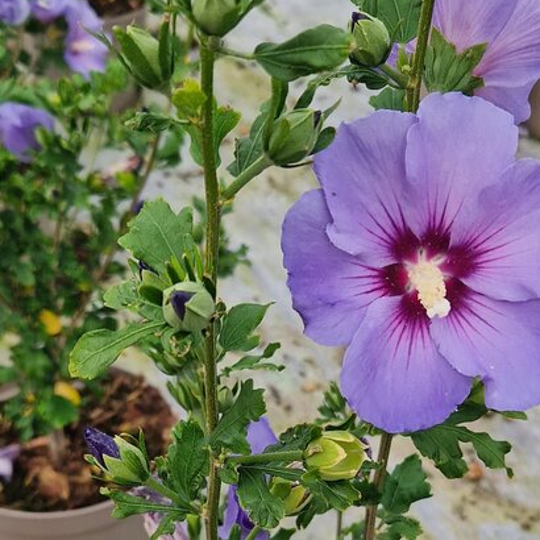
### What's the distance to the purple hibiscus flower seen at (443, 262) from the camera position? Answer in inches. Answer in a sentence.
Relative to the camera, the purple hibiscus flower seen at (443, 262) sits at a depth of 17.4 in.

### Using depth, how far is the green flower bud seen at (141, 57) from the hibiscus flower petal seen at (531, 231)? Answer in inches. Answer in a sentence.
A straight line from the green flower bud seen at (141, 57) to the hibiscus flower petal seen at (531, 231) would be 5.2 in long.

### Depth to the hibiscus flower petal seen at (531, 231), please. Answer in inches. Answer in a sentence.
The image puts the hibiscus flower petal seen at (531, 231) at a depth of 16.3 in.

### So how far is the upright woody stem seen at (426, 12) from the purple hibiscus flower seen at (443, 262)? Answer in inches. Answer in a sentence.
The 3D distance between the upright woody stem seen at (426, 12) and the purple hibiscus flower seen at (443, 262) comes to 3.4 in.

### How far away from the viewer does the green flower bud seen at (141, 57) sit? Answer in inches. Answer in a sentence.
The green flower bud seen at (141, 57) is at a depth of 15.2 in.

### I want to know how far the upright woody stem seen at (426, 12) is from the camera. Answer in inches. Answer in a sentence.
The camera sees the upright woody stem seen at (426, 12) at a depth of 16.2 in.

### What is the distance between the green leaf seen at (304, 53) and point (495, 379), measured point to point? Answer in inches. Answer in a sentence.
The segment joining the green leaf seen at (304, 53) and point (495, 379) has a length of 4.6 in.

